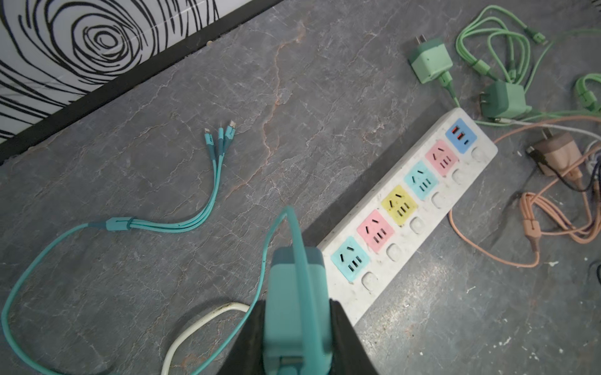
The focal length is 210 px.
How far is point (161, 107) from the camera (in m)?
0.263
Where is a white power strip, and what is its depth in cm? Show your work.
Location: (372, 242)
Endpoints: (373, 188), (429, 234)
Size in pixels = √((429 − 373)² + (234 − 188)²) = 72 px
Real size ≈ 8.3 cm
Depth = focal length × real size / size in pixels = 210 × 8.3 / 72 = 24.2 cm
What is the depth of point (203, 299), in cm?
23.6
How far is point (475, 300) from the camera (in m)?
0.273
